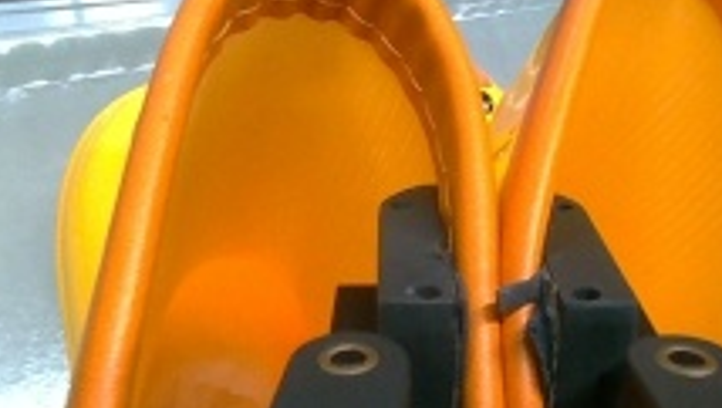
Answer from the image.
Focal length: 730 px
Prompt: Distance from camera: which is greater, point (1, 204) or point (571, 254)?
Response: point (1, 204)

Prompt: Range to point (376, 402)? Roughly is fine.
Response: about 69 mm

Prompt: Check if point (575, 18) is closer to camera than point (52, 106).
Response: yes

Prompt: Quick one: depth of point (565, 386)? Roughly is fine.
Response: about 81 mm

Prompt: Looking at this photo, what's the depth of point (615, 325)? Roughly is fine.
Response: about 80 mm

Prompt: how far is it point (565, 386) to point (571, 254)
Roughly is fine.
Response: about 19 mm

